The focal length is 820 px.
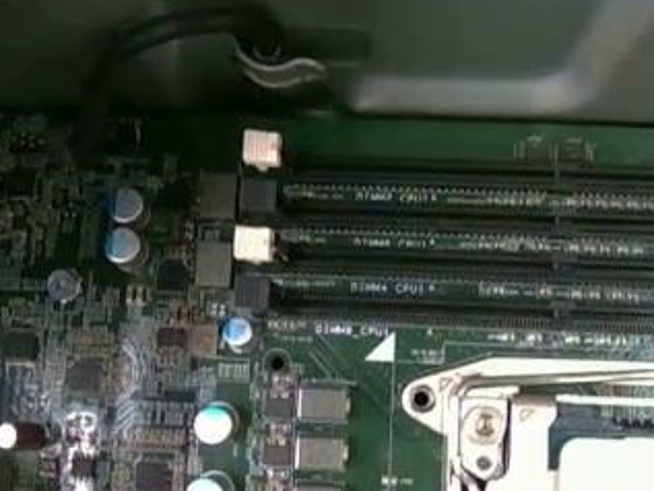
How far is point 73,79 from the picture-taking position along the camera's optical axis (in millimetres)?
180

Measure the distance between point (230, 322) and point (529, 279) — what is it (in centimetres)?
6.6

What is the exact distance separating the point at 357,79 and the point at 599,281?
69mm

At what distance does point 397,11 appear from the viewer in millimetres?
152

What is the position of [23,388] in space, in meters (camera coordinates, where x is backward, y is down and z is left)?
(-0.183, 0.032, 0.068)

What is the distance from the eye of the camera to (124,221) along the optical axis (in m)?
0.18

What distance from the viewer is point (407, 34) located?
16.1cm

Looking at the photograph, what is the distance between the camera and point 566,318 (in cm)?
17.7

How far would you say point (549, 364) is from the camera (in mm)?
176

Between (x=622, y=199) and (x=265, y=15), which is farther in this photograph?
(x=622, y=199)

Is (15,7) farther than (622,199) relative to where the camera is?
No

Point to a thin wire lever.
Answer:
(622, 378)

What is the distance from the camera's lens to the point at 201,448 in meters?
0.18

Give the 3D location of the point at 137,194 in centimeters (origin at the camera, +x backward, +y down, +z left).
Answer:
(-18.4, -1.1, 4.2)

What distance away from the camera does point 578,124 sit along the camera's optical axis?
0.19 meters

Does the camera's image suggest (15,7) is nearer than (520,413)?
Yes

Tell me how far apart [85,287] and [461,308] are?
0.09 meters

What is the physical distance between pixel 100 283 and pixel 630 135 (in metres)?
0.12
